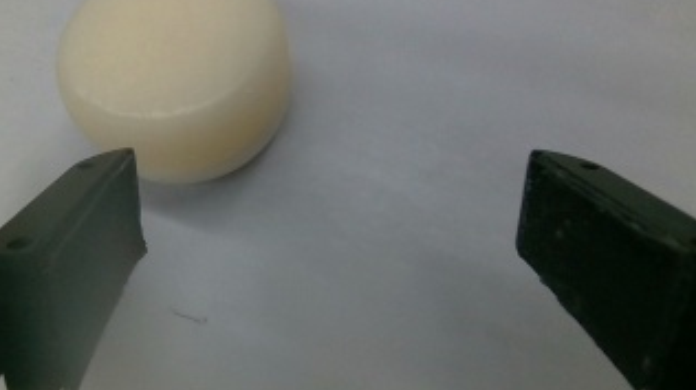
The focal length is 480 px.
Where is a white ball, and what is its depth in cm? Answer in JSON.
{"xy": [175, 71], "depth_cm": 12.7}
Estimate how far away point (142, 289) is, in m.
0.136
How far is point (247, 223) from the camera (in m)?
0.143
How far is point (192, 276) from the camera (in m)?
0.137
